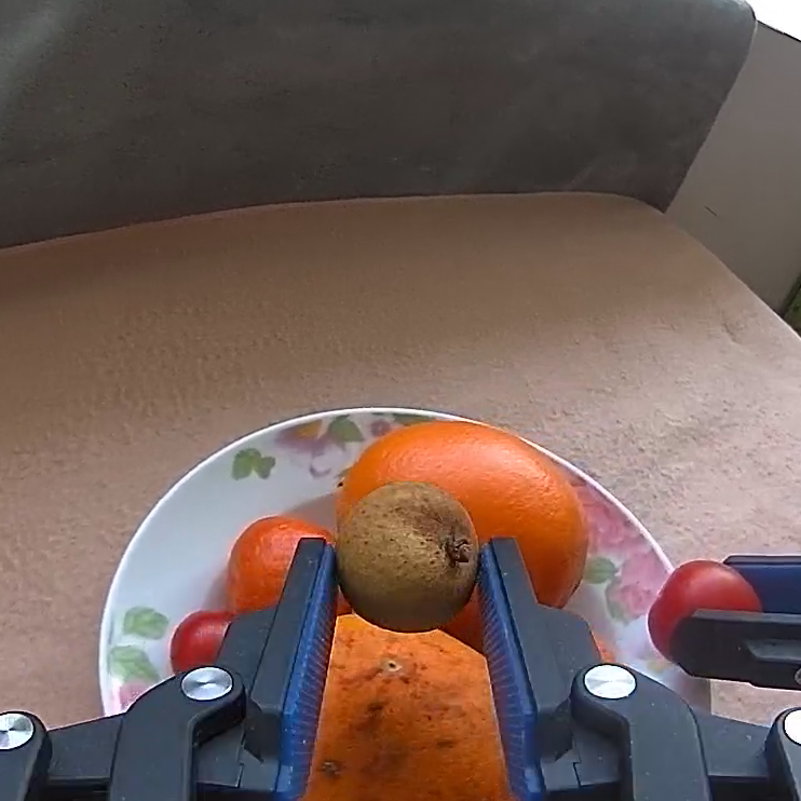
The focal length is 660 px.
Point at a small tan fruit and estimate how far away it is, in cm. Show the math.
Pixel: (406, 544)
Endpoints: (407, 483), (407, 632)
Apparent size = 632 - 483 = 149 px
Physical size ≈ 2.7 cm
Depth = focal length * physical size / apparent size = 660 * 2.7 / 149 = 12.0 cm
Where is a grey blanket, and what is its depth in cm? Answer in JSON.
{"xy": [153, 42], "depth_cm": 23.8}
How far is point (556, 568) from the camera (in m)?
0.175
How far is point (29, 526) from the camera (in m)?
0.201
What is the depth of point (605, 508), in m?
0.226
